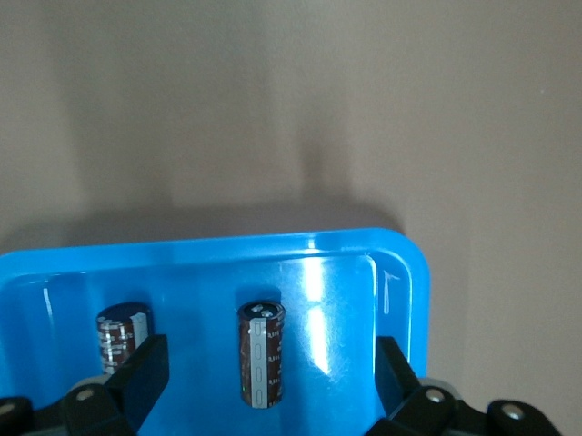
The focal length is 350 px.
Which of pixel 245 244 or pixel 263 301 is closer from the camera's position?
pixel 245 244

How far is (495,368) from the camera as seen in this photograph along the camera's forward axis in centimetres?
26.4

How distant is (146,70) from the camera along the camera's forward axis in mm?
200

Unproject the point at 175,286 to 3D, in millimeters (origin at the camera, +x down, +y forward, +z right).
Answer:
(42, 227, -76)

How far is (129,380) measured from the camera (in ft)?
0.382

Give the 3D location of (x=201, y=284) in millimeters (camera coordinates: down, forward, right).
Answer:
(41, 228, -60)

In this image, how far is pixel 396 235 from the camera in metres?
0.200

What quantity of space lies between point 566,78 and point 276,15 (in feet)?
0.605

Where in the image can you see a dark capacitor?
[262,354]

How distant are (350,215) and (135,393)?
155 millimetres

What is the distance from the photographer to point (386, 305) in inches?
9.15

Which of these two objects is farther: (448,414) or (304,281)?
(304,281)

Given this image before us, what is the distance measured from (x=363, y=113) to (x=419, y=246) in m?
0.096

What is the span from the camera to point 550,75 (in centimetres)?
21.9

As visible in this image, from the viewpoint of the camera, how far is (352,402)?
0.258 meters

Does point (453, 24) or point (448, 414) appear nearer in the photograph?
point (448, 414)

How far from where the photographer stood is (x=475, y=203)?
233mm

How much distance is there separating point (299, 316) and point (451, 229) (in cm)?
11.8
